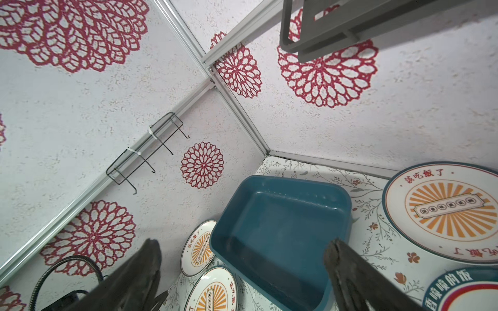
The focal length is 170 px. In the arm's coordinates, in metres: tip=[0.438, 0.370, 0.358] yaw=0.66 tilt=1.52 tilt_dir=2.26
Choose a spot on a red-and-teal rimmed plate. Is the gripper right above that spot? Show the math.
Red-and-teal rimmed plate: at (440, 203)
Where the gripper would land: below the image
Gap right in the image ≈ 0.210 m
Gap up in the image ≈ 0.168 m
Image right, in the arm's axes = (cos(yaw), sin(yaw)) = (cos(0.66), sin(0.66)) = (0.790, 0.613)
Image up, in the arm's axes = (-sin(yaw), cos(yaw)) = (-0.613, 0.790)
Move = gap right · image right + gap up · image up = 0.210 · (0.790, 0.613) + 0.168 · (-0.613, 0.790) = (0.063, 0.261) m
Target = tip + move = (0.438, 0.370) + (0.063, 0.261) = (0.501, 0.631) m
Length of the move = √(0.063² + 0.261²) = 0.268 m
Lined up (within 0.02 m)? 0.268 ≥ 0.02, so no
